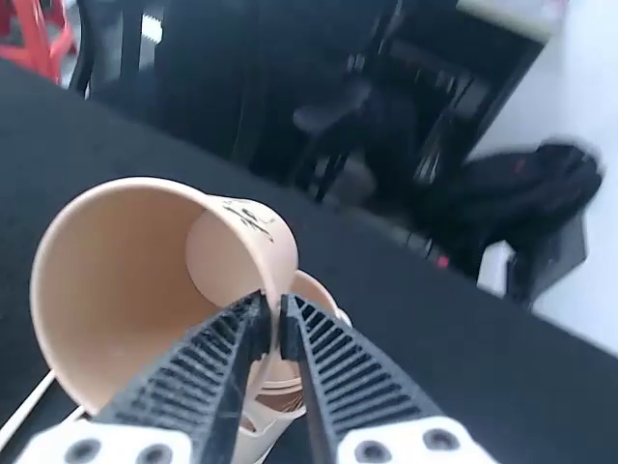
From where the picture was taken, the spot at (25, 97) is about 52.5 centimeters away.
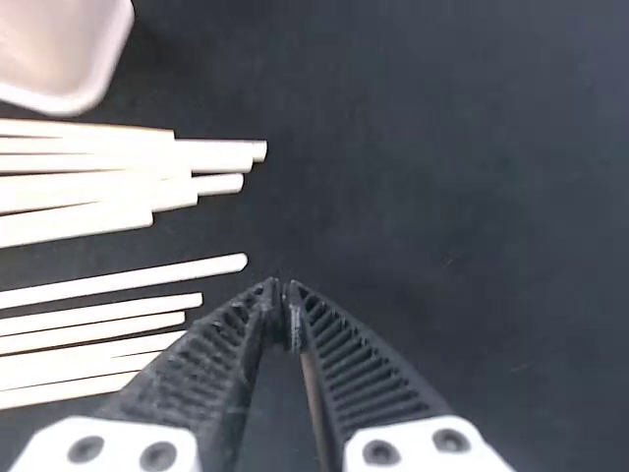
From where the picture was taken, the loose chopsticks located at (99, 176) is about 18.1 centimeters away.
